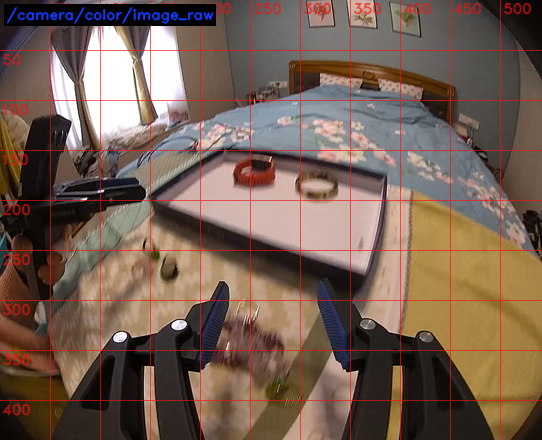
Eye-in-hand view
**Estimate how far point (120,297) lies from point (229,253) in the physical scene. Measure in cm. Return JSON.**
{"value_cm": 13.6}

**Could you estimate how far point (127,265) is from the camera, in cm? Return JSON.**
{"value_cm": 20.8}

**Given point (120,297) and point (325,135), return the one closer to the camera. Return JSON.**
{"value": "point (120,297)"}

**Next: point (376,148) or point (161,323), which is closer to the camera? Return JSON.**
{"value": "point (161,323)"}

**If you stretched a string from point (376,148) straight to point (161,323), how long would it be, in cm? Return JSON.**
{"value_cm": 75.3}

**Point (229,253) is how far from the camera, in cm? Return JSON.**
{"value_cm": 21.5}

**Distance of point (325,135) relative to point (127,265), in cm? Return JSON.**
{"value_cm": 62.7}

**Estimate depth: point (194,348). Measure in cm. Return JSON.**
{"value_cm": 6.6}

